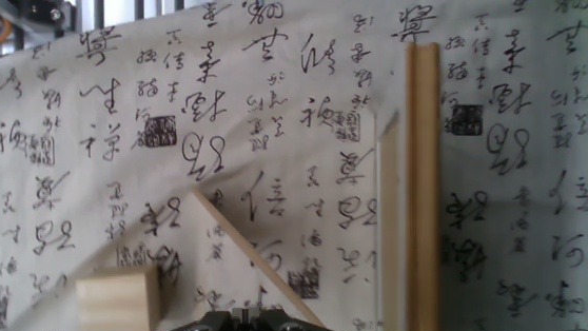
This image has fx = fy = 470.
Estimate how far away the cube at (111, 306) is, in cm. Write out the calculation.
Real size: about 6.8 cm
Endpoints: (80, 309), (158, 302)
Size in pixels = sqrt((158 - 80)^2 + (309 - 302)^2) = 78 px
Distance from the camera = focal length * real size / size in pixels = 470 * 6.8 / 78 = 41.0 cm
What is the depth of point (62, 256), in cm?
46.3
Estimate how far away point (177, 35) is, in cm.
46.5
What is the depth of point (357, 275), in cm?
47.1
